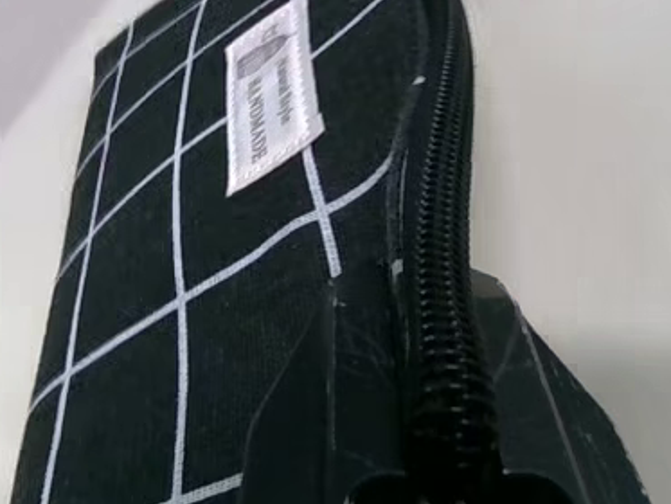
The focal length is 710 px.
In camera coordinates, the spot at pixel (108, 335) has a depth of 14.9 cm.
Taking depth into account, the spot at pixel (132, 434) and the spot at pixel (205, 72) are 9.8 cm apart.
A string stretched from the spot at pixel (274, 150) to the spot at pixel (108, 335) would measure 5.2 cm.
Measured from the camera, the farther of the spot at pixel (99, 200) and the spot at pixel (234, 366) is the spot at pixel (99, 200).
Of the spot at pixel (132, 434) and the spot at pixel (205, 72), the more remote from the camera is the spot at pixel (205, 72).
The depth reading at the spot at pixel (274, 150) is 14.3 cm.
